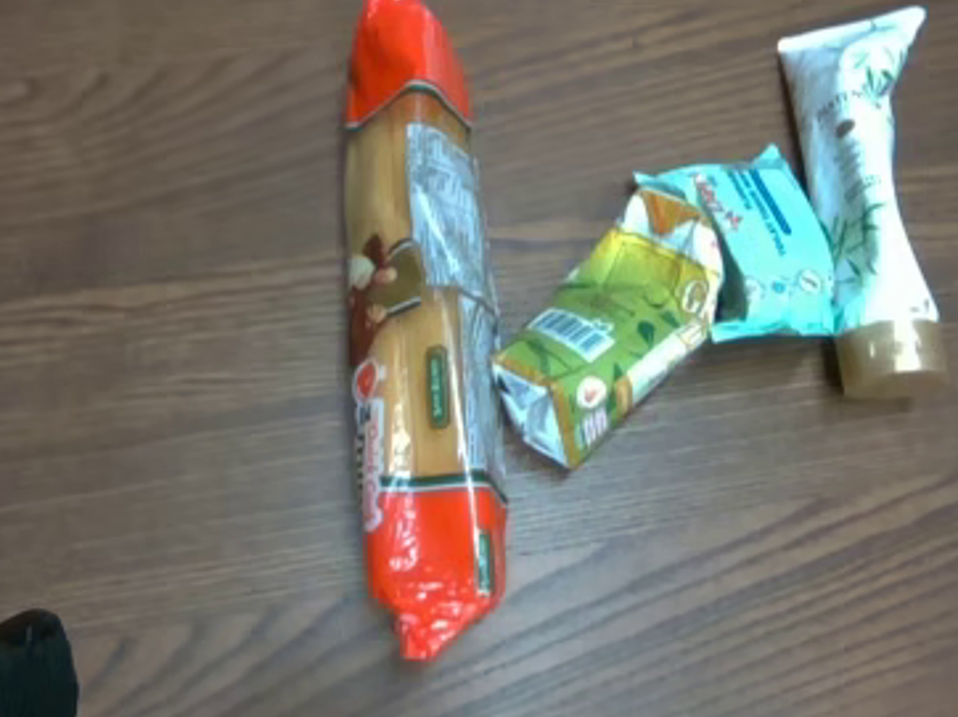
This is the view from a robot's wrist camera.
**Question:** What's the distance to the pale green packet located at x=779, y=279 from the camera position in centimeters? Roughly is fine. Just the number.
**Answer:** 39

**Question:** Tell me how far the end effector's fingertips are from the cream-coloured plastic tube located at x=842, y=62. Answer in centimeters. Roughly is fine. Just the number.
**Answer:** 42

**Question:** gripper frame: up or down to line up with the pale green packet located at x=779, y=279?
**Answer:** down

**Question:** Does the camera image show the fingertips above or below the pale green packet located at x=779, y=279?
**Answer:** below

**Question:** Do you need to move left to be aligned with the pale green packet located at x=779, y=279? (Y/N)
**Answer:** N

